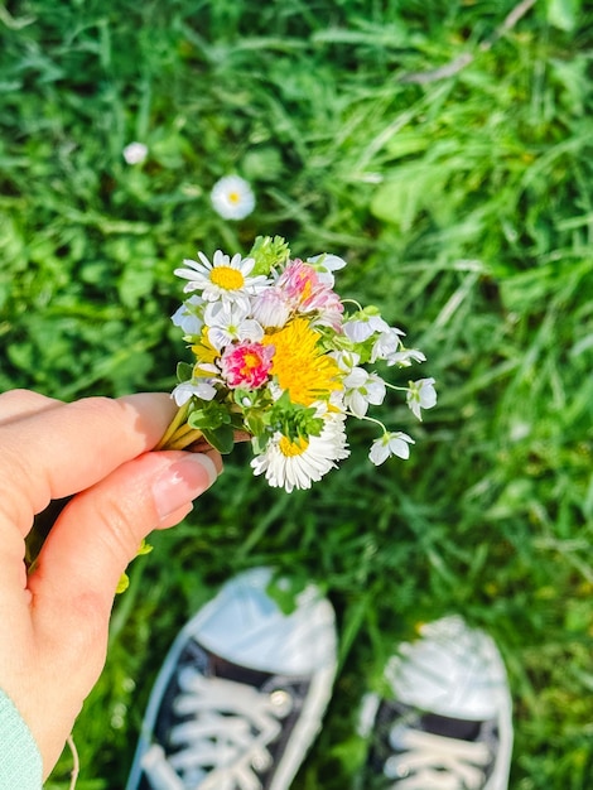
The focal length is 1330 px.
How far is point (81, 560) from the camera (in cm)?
31.6
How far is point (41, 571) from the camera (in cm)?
31.5
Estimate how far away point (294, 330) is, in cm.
28.6
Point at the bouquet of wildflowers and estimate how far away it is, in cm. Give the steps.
Location: (283, 362)
Opposite edges: (177, 274), (406, 456)
Size in pixels = √((406 − 177)² + (456 − 274)²) = 293 px
Physical size ≈ 6.4 cm
Depth = focal length × physical size / size in pixels = 1330 × 6.4 / 293 = 29.1 cm
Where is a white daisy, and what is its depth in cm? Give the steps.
Location: (303, 456)
Opposite edges: (254, 473), (345, 436)
Size in pixels = √((345 − 254)² + (473 − 436)²) = 98 px
Physical size ≈ 2.2 cm
Depth = focal length × physical size / size in pixels = 1330 × 2.2 / 98 = 29.9 cm
